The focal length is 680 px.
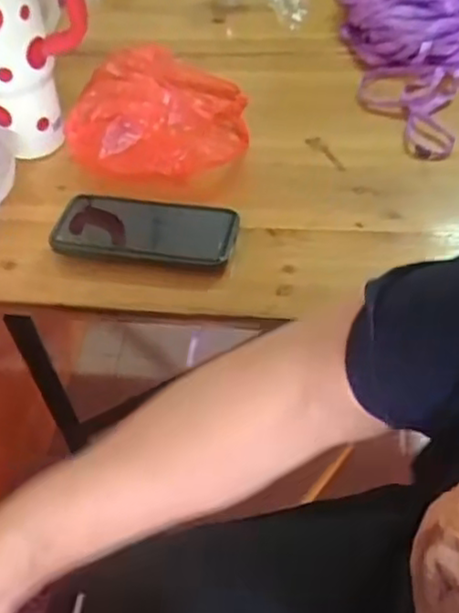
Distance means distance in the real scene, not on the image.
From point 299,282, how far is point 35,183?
0.299 m

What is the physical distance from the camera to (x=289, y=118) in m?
0.752

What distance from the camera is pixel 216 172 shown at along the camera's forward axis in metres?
0.667

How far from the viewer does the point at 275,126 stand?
0.747 meters

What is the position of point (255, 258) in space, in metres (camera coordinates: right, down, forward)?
(0.022, -0.040, 0.604)

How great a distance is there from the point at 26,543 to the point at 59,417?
0.824 meters

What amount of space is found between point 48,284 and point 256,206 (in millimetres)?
208

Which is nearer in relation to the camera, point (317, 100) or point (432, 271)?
point (432, 271)

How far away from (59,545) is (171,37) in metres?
0.716

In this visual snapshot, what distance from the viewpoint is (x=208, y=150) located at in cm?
67.0

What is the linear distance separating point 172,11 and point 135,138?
0.329m

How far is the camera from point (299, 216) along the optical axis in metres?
0.640

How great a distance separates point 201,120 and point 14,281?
0.811 ft

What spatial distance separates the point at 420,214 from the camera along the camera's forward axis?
0.629 meters

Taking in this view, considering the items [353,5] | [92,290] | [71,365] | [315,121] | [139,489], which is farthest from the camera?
[71,365]

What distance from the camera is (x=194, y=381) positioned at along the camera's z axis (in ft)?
1.259

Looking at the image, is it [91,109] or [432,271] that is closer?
[432,271]

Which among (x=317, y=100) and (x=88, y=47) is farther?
(x=88, y=47)

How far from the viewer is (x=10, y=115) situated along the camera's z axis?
683 mm

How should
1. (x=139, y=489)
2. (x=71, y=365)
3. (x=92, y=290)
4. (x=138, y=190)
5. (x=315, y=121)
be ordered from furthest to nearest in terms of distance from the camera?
(x=71, y=365) → (x=315, y=121) → (x=138, y=190) → (x=92, y=290) → (x=139, y=489)

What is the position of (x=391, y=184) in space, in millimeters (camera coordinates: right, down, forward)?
(153, -114, 656)

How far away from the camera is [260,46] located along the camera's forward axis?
84.8cm

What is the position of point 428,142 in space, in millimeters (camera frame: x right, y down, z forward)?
(196, -159, 691)
